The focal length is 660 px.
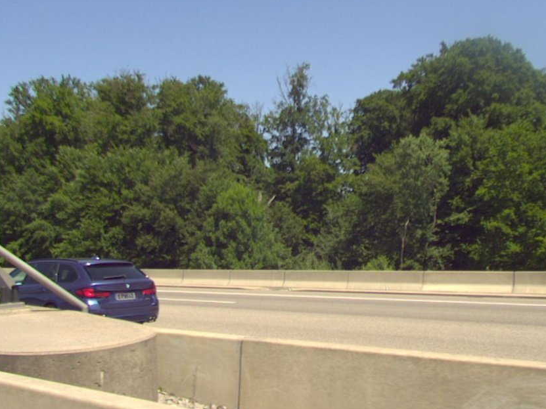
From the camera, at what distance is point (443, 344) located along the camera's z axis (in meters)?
10.7

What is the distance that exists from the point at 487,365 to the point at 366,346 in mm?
2540

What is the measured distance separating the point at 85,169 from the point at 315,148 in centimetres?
2677

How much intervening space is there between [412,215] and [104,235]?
2992 centimetres

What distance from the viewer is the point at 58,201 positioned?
77190 mm

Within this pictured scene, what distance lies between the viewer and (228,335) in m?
9.44

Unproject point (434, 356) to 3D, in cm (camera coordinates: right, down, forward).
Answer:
(231, 212, 929)

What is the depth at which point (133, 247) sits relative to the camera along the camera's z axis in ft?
212

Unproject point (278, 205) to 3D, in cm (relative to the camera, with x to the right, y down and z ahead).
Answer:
(58, 14, 7404)

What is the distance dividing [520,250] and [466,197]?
8417mm

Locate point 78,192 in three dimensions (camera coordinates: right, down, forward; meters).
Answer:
(-20.58, -1.23, 69.04)

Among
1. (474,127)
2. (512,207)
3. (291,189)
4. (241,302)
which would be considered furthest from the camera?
(291,189)

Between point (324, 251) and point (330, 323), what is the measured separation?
2166 inches

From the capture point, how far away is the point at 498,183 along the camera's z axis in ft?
175

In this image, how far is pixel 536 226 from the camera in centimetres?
5373

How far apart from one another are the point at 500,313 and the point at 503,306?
2507mm

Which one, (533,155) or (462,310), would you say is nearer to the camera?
(462,310)

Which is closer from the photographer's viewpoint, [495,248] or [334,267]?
[495,248]

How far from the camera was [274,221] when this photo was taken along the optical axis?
239 ft

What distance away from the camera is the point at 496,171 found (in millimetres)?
64105

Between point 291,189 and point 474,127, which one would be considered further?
point 291,189

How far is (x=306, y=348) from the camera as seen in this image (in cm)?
1047

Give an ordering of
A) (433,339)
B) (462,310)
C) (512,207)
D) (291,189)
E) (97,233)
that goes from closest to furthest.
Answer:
1. (433,339)
2. (462,310)
3. (512,207)
4. (97,233)
5. (291,189)
